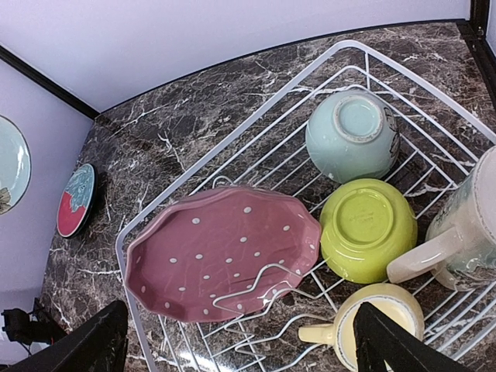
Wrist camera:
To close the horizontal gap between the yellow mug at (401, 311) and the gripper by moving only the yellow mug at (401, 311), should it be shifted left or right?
Left
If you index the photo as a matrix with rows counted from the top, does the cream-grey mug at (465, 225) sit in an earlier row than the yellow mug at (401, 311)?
Yes
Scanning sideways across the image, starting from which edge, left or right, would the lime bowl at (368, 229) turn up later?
Left
